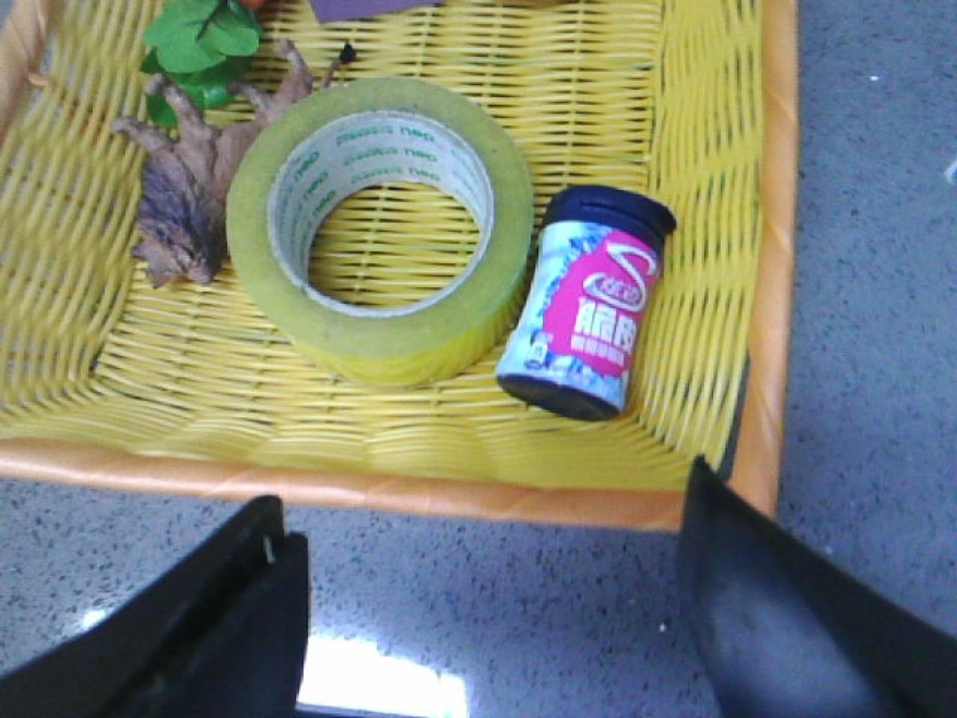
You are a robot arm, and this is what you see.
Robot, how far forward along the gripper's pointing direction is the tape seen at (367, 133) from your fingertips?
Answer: Roughly 20.1 centimetres
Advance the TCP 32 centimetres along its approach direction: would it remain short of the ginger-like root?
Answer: No
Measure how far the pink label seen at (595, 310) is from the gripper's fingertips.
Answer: Roughly 15.3 centimetres
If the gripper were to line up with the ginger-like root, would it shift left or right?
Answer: Left
